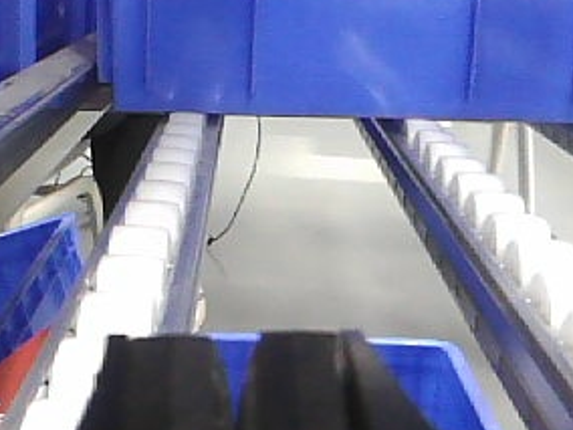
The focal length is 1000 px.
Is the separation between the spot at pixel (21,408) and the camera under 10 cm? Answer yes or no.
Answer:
No.
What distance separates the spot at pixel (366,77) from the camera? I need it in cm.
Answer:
63.1 cm.
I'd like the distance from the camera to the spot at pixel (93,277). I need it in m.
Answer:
0.350 m.
